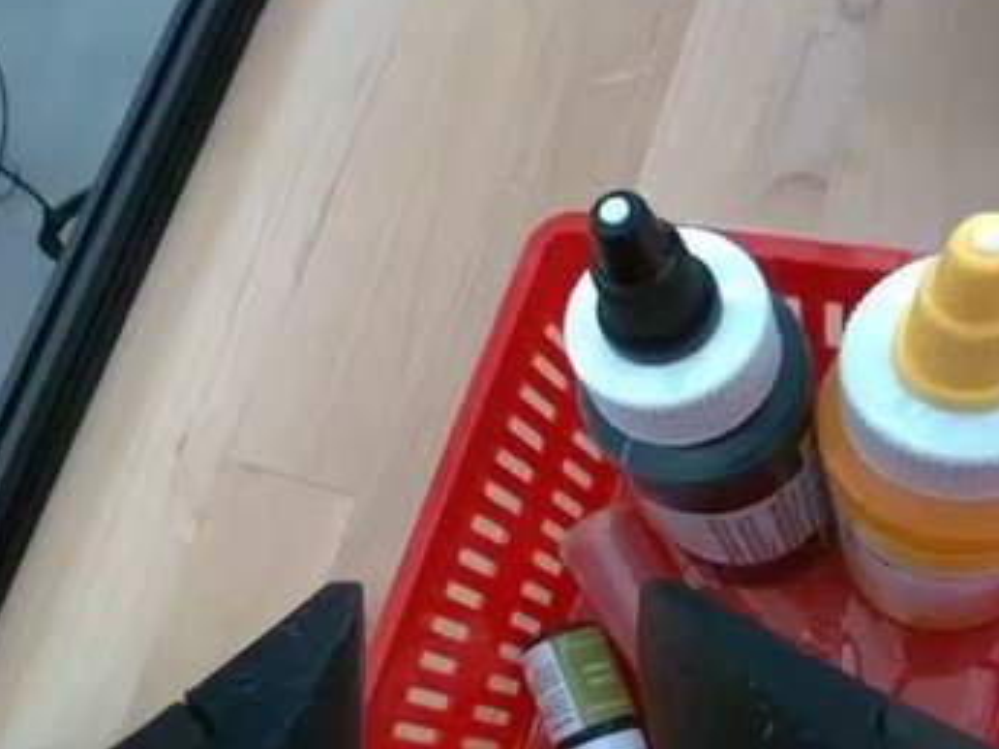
1. After going 2.3 cm forward, am I still short of the small green-labelled vial at (590, 744)?
1: No 2: Yes
2
2. If I want the fingers aimed exactly at the yellow-capped bottle at (977, 413), how do I shift them without going forward?
1: 5 cm left, then 2 cm down 2: 5 cm right, then 2 cm up 3: 5 cm left, then 2 cm up 4: 5 cm right, then 2 cm down
2
3. Find: distance between gripper tips and the dark-capped bottle at (692, 413).
1: 4 cm 2: 6 cm
1
4. I need to center on the small green-labelled vial at (590, 744). Shift left or right?
1: right 2: left
1
